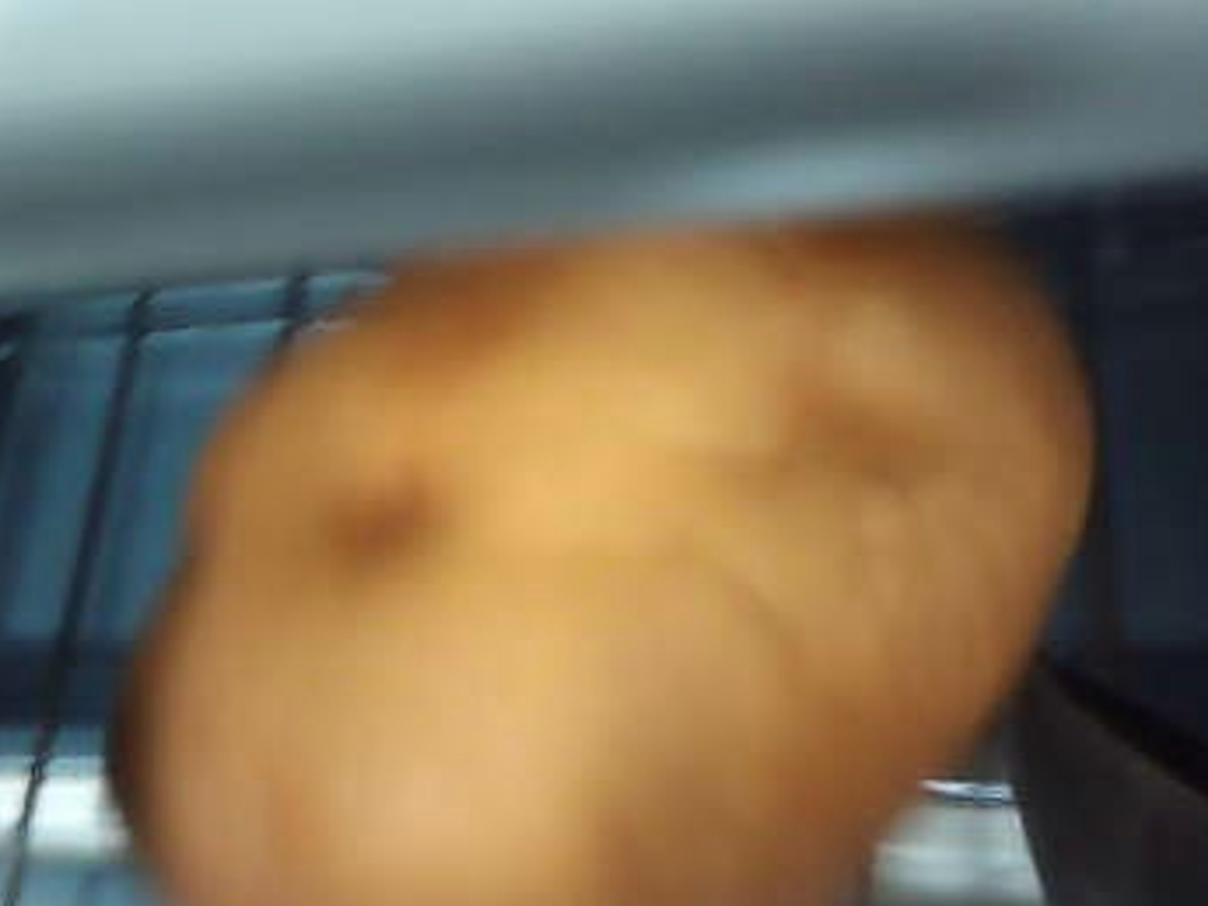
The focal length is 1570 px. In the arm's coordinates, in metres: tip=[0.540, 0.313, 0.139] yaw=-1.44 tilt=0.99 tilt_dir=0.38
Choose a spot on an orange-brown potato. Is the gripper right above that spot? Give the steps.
Orange-brown potato: at (604, 578)
Spot straight below the gripper: (496, 687)
Error right in the picture ≈ 0.017 m
Error up in the picture ≈ -0.005 m, after correcting for the viewing angle (in raw pixels, the point is above the landing spot)
Picture right, in the arm's axes = (cos(yaw), sin(yaw)) = (cos(-1.44), sin(-1.44)) = (0.130, -0.991)
Picture up, in the arm's axes = (-sin(yaw), cos(yaw)) = (0.991, 0.130)
Move = error right × picture right + error up × picture up = 0.017 × (0.130, -0.991) + (-0.005) × (0.991, 0.130) = (-0.003, -0.017) m
Target = tip + move = (0.540, 0.313) + (-0.003, -0.017) = (0.537, 0.296) m
Distance to move = √((-0.003)² + (-0.017)²) = 0.017 m
Lined up (within 0.02 m)? 0.017 < 0.02, so yes
